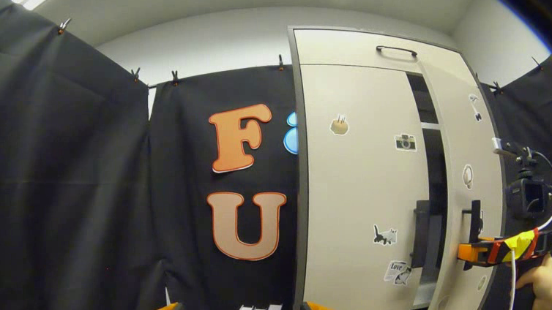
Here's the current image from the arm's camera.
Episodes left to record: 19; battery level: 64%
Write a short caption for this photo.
A pale cabinet decorated with stickers stands in front of black curtains with large letters on them.
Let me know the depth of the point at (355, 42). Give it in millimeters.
513
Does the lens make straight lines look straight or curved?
Curved, like a wide-angle lens.
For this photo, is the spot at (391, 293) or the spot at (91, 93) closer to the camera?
spot at (391, 293)
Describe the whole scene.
A tall, pale cabinet with small stickers on its front stands against black fabric hung up with clips. To its left, a large orange F and a paler U are attached to the fabric. On the right edge there is an orange and black gripper-like device with a bit of yellow on it, near the cabinet's door.
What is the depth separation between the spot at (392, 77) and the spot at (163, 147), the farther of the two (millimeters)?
505
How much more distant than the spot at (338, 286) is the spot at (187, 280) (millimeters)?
481
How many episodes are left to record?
There are 19 episodes left to record.
